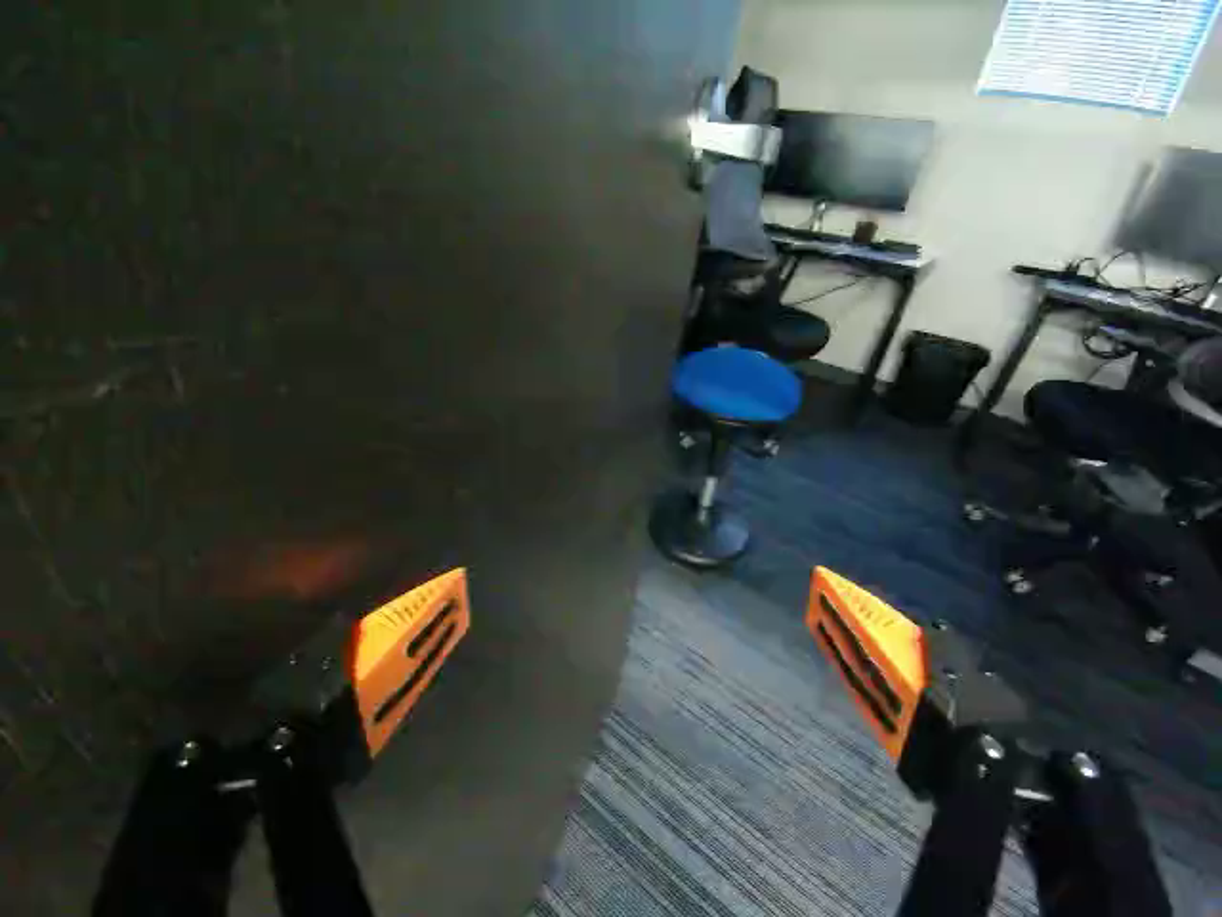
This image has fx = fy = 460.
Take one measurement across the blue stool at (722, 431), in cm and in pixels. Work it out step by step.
Physical span ~ 61.0 cm
Endpoints: (679, 561), (749, 351)
Apparent span = sqrt((749 - 679)**2 + (561 - 351)**2) = 221 px
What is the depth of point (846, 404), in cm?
252.6
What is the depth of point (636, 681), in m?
1.044
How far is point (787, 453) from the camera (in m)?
2.009
